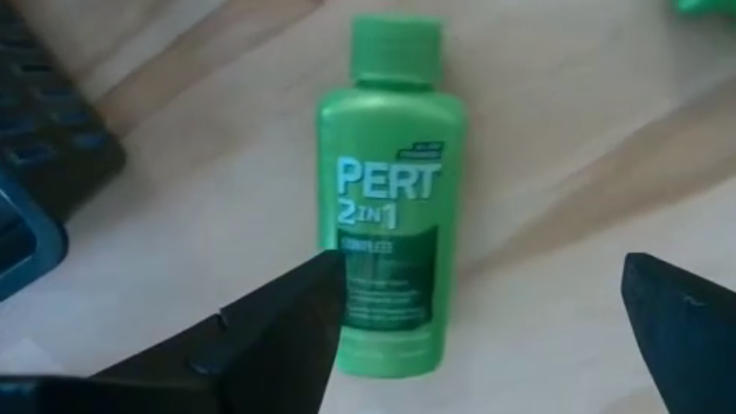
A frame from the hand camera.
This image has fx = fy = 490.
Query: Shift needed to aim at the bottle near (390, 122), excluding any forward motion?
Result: 2.2 centimeters to the left; 3.0 centimeters up
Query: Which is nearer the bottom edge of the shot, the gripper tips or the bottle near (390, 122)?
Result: the gripper tips
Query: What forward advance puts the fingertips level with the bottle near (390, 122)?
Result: 2.0 centimeters
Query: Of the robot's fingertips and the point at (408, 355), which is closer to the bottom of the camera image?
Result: the point at (408, 355)
